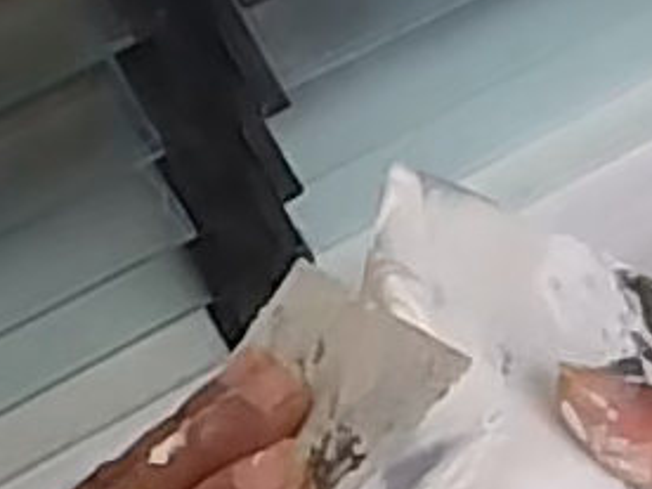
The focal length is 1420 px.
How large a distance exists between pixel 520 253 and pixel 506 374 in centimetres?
4.6

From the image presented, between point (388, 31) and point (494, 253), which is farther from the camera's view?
point (388, 31)

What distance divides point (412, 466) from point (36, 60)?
53.9 cm

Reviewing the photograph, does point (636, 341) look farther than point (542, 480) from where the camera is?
Yes

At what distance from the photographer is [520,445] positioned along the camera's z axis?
0.296 m

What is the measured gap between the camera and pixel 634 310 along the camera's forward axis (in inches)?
13.75

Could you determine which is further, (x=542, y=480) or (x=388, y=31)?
(x=388, y=31)

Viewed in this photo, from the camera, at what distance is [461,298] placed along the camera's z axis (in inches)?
13.09

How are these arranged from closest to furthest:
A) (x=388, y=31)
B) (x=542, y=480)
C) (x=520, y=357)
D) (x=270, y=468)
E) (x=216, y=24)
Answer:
(x=270, y=468) → (x=542, y=480) → (x=520, y=357) → (x=216, y=24) → (x=388, y=31)

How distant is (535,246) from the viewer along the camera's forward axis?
1.174ft

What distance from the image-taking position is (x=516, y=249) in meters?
0.353

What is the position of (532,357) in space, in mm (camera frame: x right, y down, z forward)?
(47, 26, 321)

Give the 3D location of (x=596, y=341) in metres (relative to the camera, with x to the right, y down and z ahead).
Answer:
(0.064, 0.023, 0.335)

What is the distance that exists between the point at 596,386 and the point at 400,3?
18.99 inches

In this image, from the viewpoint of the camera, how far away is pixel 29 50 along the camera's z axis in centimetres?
77.1

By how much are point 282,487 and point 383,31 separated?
53.0 centimetres

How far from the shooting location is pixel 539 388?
1.021 feet

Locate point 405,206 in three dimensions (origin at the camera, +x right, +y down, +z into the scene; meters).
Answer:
(0.020, -0.009, 0.354)

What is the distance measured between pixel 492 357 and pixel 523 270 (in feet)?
0.119

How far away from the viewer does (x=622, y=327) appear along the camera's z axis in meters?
0.341

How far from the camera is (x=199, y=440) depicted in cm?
29.0

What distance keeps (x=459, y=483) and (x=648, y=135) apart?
824 mm

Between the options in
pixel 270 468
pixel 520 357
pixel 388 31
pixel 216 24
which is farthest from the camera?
pixel 388 31
